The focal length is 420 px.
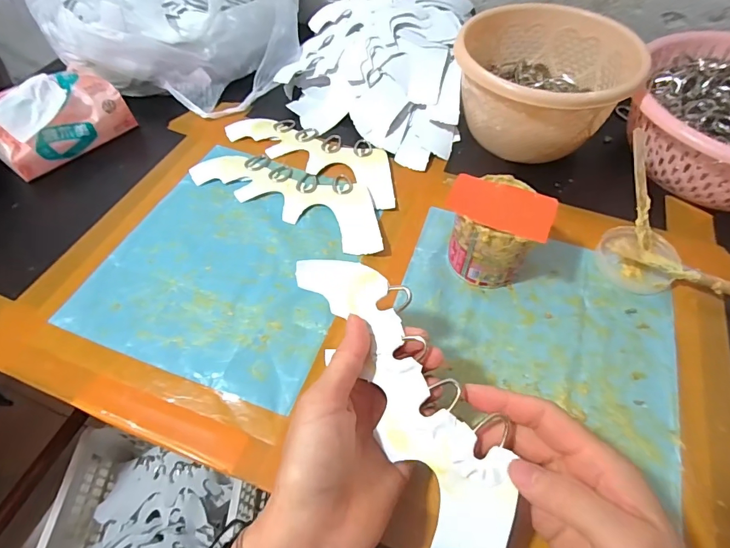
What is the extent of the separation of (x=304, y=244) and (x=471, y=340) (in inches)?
6.87

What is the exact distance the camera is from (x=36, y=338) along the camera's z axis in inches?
13.63

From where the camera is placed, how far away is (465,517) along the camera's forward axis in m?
0.24

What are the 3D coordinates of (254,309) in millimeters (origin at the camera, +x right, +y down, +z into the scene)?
(-94, 30, 360)

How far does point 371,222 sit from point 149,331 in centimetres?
21.4

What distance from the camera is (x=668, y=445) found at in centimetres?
29.4

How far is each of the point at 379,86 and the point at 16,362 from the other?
438mm

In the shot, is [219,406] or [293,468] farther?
[219,406]

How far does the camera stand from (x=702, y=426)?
0.987 feet

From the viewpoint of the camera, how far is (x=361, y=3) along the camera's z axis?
1.791ft

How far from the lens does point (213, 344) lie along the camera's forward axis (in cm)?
34.2

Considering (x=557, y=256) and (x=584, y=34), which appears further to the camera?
(x=584, y=34)

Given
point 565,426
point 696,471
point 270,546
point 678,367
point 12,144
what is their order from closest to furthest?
point 270,546
point 565,426
point 696,471
point 678,367
point 12,144

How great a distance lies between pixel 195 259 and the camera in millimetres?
394

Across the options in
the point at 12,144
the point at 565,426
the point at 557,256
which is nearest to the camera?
the point at 565,426

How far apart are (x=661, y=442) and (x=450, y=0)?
523mm

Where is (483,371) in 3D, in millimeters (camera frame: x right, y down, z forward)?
(92, 75, 328)

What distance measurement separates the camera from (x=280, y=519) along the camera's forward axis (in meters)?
0.20

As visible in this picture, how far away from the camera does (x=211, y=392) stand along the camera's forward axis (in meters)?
0.32

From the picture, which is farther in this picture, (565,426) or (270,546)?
(565,426)

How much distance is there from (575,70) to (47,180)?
60.1 centimetres

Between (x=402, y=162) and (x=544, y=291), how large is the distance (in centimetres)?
20.3

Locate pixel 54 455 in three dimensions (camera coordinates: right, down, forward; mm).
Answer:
(-644, 376, 878)
